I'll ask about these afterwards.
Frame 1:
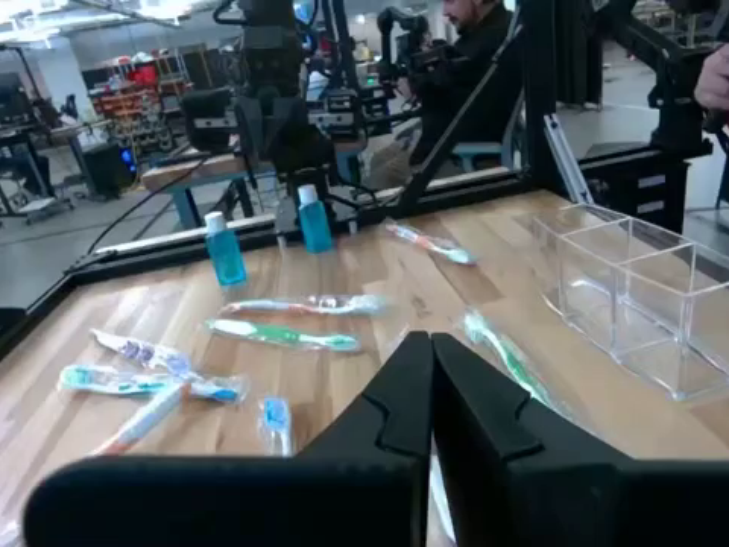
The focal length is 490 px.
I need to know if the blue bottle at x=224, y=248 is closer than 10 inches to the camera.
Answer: nope
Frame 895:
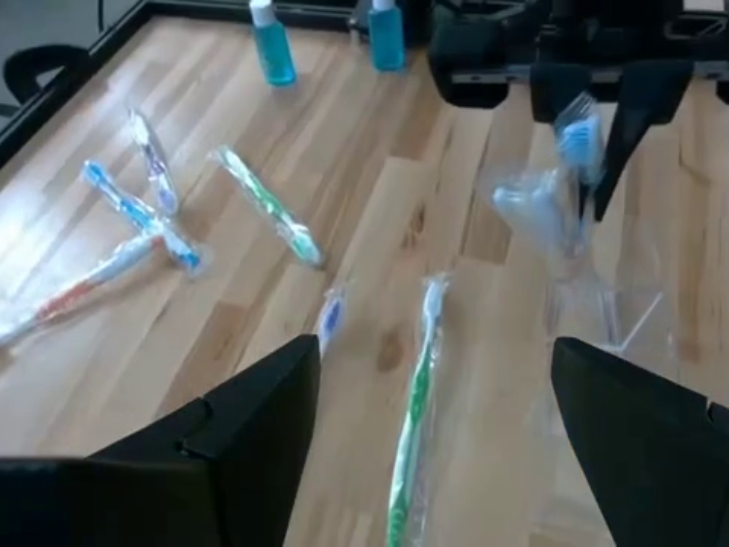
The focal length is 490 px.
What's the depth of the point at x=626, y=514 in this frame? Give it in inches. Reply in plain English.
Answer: About 3.0 inches.
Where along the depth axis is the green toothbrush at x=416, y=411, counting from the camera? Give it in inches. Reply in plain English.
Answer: Approximately 13.2 inches.
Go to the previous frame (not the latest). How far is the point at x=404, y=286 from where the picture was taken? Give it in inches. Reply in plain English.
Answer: 21.0 inches.
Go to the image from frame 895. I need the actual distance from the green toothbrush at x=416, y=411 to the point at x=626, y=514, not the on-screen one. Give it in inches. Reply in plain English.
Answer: About 10.5 inches apart.
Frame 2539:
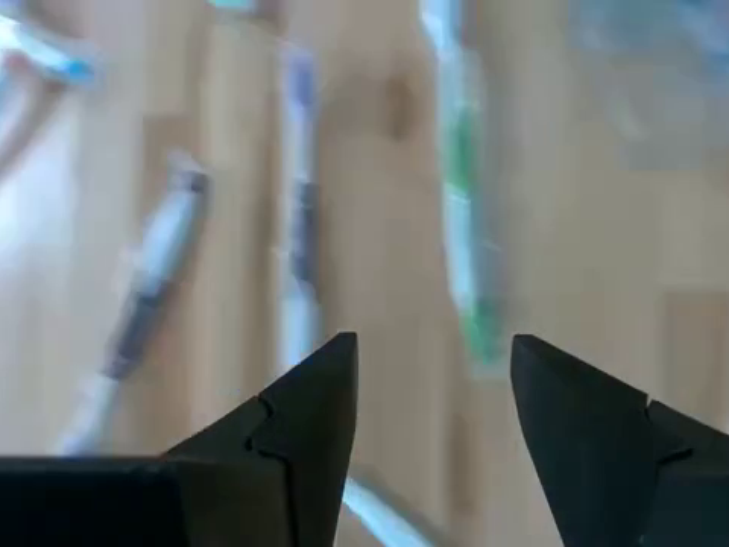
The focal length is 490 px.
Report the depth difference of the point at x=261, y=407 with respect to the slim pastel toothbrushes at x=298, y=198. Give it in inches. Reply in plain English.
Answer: Estimated -7.3 inches.
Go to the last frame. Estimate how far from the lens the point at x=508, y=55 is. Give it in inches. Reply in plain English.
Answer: Maybe 9.4 inches.
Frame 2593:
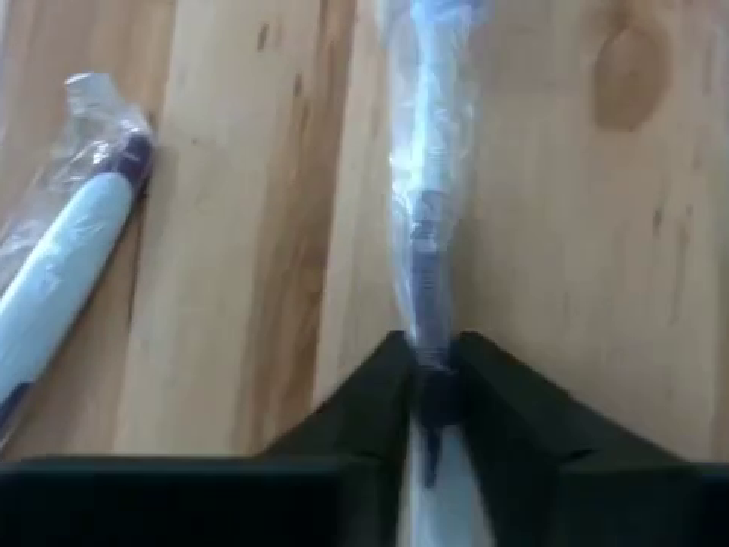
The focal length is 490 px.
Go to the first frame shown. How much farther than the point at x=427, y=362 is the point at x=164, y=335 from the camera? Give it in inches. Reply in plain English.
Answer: by 17.9 inches
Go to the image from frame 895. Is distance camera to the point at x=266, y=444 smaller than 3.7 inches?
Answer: yep
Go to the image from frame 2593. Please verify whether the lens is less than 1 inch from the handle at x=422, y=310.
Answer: nope
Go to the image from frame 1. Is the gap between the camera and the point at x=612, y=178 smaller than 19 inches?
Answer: nope
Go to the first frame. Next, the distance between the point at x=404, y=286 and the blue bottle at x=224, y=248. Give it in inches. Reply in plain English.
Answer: It's about 9.7 inches.
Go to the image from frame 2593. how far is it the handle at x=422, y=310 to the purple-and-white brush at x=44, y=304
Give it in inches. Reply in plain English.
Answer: Roughly 2.2 inches in a straight line.
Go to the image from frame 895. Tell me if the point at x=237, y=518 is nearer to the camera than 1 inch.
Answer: nope
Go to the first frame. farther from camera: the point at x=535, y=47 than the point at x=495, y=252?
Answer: yep
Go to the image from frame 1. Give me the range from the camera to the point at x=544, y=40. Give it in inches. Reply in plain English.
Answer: The camera is 26.6 inches from the point at x=544, y=40.
